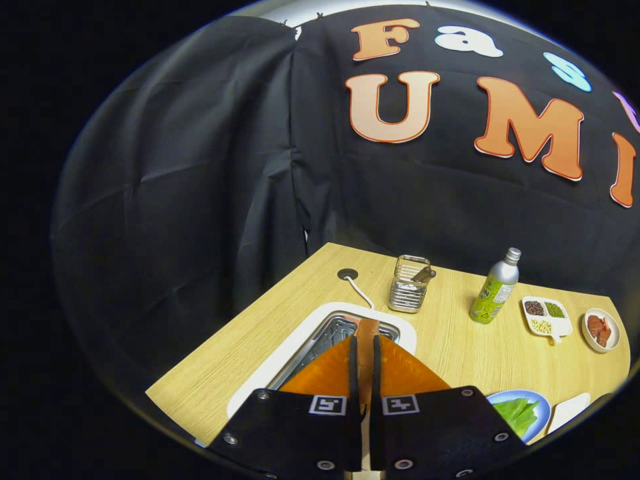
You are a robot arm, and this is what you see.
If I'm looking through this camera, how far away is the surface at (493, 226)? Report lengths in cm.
49.5 centimeters.
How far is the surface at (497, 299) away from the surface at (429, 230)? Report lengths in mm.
392 millimeters.
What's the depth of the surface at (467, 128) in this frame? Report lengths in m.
0.429 meters.
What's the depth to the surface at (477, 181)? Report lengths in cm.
48.0 centimeters.
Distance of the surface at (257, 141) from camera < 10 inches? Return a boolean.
False
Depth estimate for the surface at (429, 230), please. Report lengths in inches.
25.6 inches.
